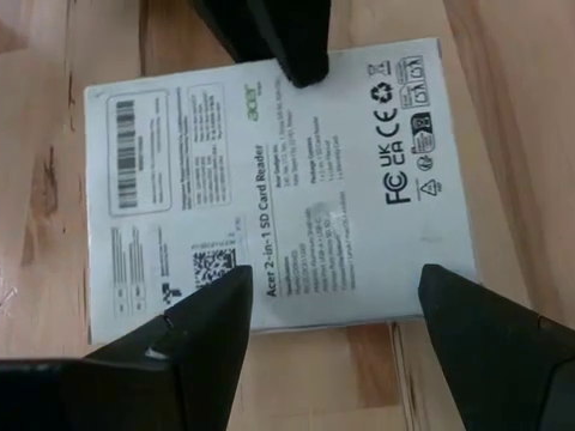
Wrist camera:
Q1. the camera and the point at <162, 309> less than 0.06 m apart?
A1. no

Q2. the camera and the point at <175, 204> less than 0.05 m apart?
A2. no

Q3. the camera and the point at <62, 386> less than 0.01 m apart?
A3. no

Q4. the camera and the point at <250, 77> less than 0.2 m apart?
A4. yes

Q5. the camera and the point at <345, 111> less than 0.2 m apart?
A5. yes

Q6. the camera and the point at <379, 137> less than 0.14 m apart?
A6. yes

